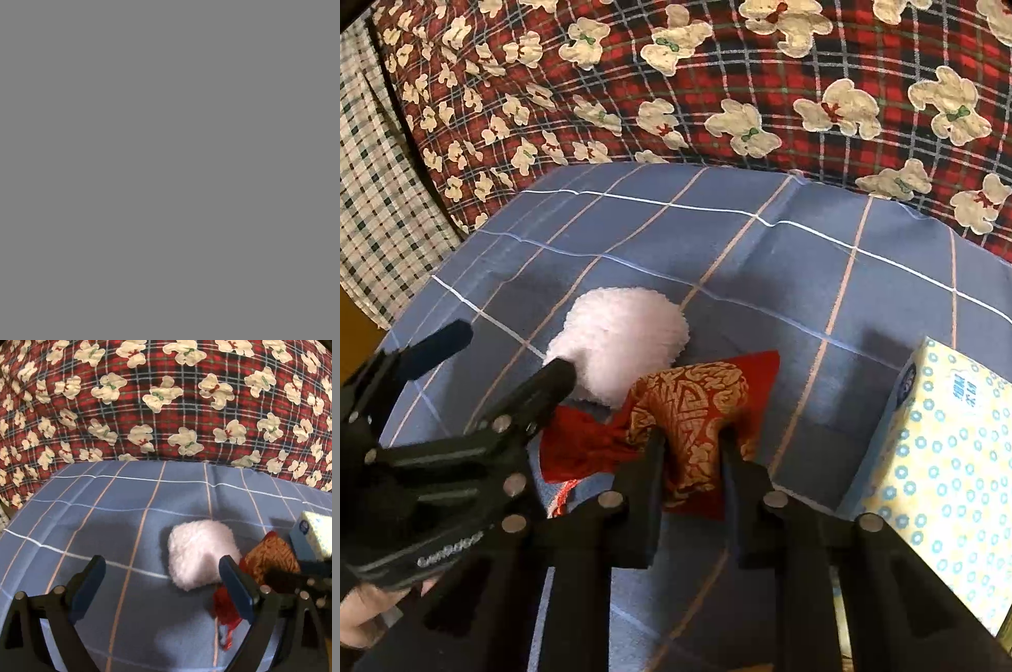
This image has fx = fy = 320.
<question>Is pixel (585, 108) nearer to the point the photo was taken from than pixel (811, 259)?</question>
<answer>no</answer>
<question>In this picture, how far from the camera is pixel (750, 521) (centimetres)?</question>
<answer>6.8</answer>
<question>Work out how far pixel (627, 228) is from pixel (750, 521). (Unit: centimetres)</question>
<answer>26.0</answer>
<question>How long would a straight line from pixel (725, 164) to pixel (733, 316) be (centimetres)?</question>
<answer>21.4</answer>
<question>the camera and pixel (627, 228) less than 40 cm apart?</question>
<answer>yes</answer>
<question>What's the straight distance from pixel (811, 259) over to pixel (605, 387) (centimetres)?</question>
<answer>16.5</answer>
